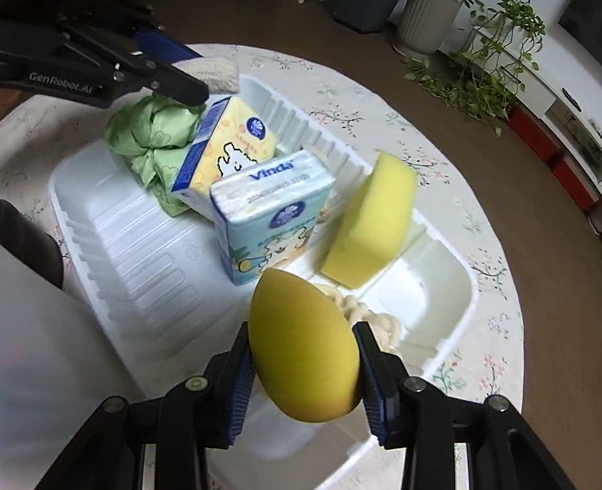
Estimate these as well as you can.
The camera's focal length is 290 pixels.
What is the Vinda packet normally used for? Wiping hands or face
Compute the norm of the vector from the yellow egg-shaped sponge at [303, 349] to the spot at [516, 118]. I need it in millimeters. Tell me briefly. Roughly 1761 mm.
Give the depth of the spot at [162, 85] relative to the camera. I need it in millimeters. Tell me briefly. It's roughly 134 mm from the lens.
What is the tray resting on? A round table with a floral cover
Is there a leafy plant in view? Yes, there is a leafy green plant in the background.
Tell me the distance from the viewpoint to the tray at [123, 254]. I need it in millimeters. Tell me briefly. Roughly 169 mm.
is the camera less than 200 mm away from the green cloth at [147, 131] yes
